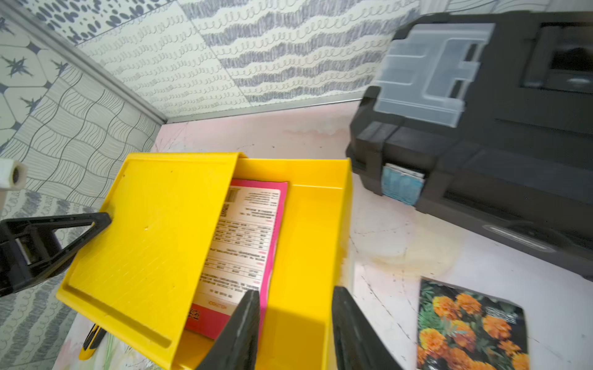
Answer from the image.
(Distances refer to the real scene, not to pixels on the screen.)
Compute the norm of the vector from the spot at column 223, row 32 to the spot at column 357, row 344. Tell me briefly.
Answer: The distance is about 20.5 inches.
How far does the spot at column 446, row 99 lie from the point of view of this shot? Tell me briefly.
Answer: The depth is 8.2 inches.
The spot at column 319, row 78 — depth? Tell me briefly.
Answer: Its depth is about 19.0 inches.
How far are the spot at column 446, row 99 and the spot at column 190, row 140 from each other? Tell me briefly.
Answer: I get 25.2 inches.
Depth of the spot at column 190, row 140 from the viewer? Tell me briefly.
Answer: 25.2 inches or so.
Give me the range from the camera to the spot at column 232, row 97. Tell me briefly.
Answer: I'd estimate 23.6 inches.
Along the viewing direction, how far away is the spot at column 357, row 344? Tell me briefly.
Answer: Estimated at 2.5 inches.
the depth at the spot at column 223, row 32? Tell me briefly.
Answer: Approximately 16.8 inches.
